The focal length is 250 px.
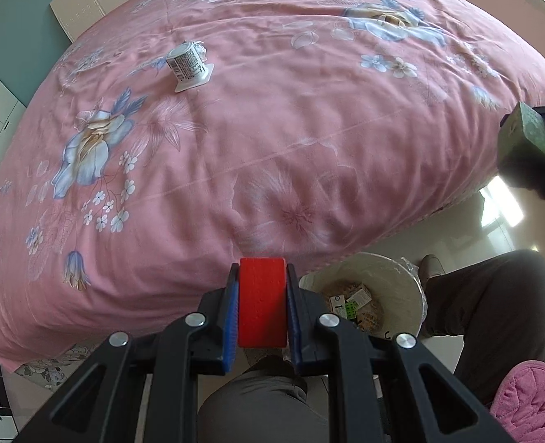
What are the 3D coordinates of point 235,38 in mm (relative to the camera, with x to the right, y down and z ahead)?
(-69, -351, 388)

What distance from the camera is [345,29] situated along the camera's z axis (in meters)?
0.324

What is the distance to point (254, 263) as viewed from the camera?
0.107 m

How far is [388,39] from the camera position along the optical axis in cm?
29.7

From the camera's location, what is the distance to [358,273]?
564 mm

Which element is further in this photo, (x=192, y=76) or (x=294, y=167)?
(x=192, y=76)

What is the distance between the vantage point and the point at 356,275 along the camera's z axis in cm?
58.5

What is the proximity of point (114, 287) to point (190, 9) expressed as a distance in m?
0.797

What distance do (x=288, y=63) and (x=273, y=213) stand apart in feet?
0.744

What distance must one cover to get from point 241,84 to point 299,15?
258mm

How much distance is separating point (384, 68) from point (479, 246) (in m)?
0.731

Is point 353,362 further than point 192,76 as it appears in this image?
No

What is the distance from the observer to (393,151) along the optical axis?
0.248 meters

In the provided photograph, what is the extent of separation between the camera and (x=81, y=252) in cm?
25.0

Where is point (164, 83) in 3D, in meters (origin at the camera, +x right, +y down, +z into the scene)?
(-0.191, -0.244, 0.368)

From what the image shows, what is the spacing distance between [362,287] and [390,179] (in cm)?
45.1

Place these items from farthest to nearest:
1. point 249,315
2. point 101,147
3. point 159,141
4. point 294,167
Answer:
point 101,147 > point 159,141 > point 294,167 > point 249,315

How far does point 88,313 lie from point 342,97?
425mm

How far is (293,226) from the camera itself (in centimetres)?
26.3

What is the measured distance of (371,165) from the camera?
24.9 centimetres

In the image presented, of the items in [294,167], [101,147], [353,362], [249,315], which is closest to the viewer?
[353,362]

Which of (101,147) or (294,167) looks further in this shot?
(101,147)

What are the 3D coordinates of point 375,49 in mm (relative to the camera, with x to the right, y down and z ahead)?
(156, -254, 289)
